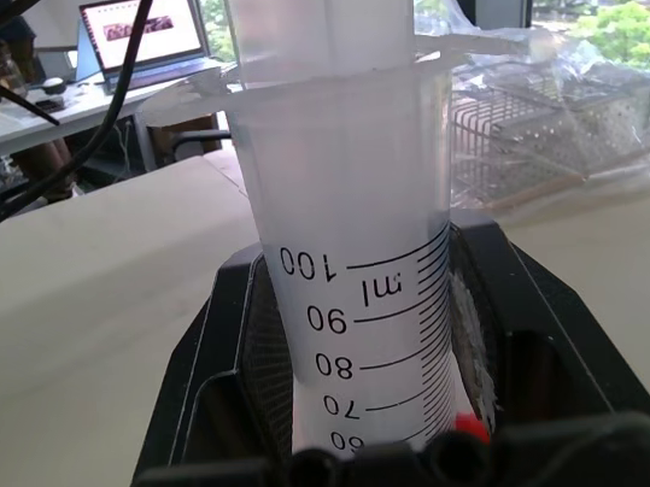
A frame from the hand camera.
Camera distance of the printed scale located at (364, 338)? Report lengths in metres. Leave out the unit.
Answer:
0.078
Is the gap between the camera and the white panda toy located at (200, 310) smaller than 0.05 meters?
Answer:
Not found.
